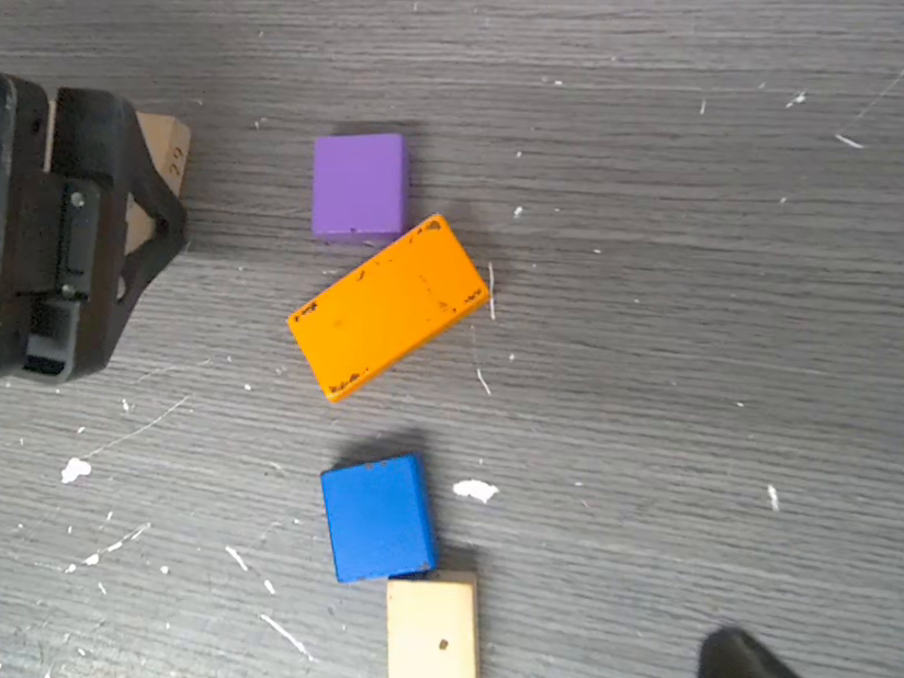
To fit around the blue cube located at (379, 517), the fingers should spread 30mm.
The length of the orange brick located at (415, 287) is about 57mm.
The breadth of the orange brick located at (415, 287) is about 29mm.
